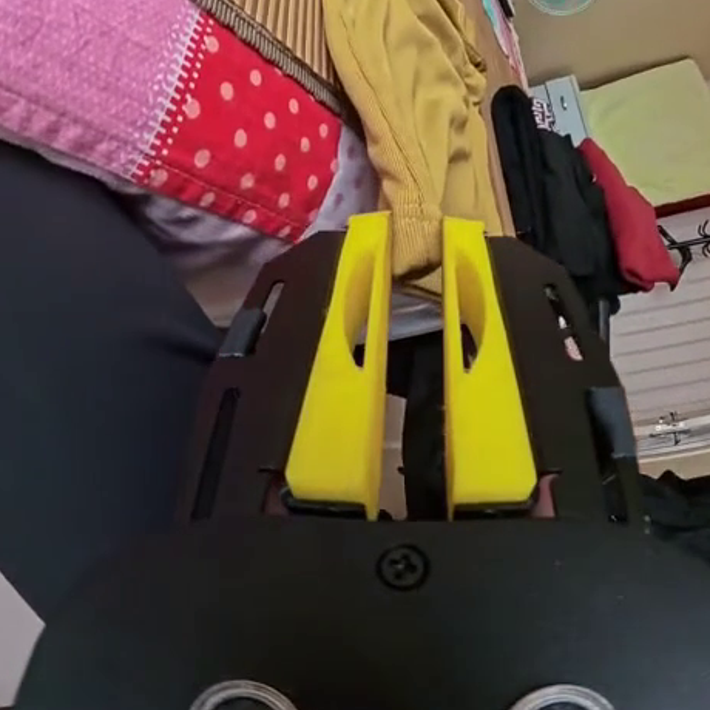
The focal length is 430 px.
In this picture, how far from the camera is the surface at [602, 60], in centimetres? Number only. 228.5
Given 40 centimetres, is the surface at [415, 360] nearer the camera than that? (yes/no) No
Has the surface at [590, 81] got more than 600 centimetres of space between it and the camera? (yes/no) No
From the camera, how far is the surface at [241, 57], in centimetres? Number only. 19.7
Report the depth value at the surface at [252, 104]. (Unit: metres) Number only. 0.211
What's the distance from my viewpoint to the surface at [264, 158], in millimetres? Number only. 230
